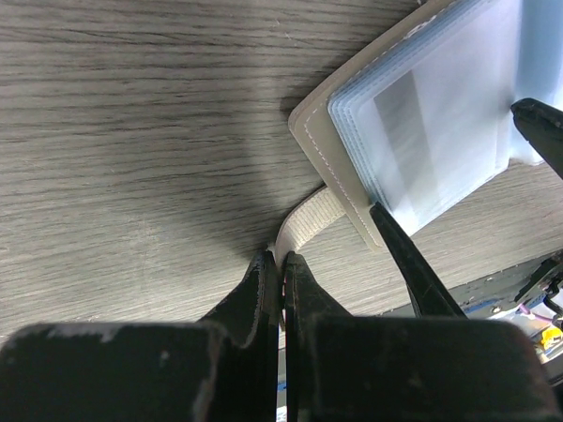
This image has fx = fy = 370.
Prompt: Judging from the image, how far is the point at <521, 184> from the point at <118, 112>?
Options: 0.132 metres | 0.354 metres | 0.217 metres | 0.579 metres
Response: 0.217 metres

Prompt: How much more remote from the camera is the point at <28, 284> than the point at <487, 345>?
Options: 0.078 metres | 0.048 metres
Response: 0.078 metres

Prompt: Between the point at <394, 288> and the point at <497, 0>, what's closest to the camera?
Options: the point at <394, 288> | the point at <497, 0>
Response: the point at <497, 0>

